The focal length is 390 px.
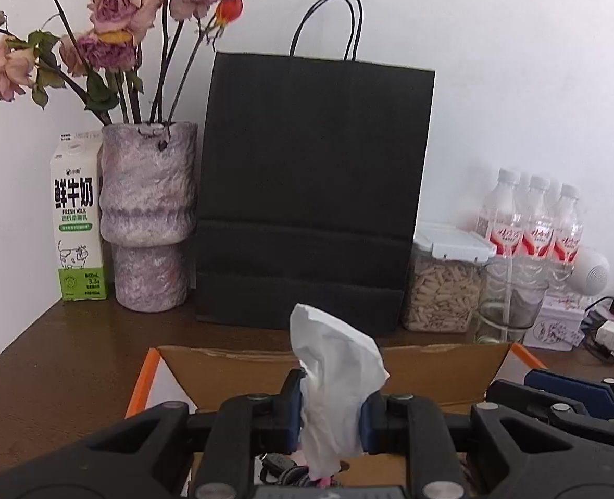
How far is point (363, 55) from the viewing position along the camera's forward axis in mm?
487

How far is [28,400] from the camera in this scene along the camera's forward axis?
284 mm

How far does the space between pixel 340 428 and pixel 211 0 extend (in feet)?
1.258

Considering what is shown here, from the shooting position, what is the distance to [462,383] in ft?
1.106

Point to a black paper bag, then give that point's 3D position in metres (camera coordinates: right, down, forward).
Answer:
[313,190], at (0.007, -0.066, 0.436)

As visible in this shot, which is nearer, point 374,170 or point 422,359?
point 422,359

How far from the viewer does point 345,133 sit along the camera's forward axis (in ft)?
1.367

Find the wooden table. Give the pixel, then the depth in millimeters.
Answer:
(48, 383), 312 millimeters

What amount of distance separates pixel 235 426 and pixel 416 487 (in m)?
0.043

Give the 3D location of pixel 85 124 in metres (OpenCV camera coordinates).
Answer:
(-0.342, -0.199, 0.509)

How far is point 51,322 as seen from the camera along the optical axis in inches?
16.55

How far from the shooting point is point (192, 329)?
454 mm

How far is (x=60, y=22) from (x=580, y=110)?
85.0cm

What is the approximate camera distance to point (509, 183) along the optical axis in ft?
1.629

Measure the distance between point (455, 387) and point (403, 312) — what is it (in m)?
0.166

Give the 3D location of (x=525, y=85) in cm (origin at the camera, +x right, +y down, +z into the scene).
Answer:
(32.5, -25.9, 48.9)

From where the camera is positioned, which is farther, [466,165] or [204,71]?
[466,165]

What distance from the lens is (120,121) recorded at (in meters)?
0.434

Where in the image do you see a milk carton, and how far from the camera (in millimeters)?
(77, 219), 459 millimeters

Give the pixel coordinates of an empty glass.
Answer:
(511,308)

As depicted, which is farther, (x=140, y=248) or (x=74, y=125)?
(x=74, y=125)
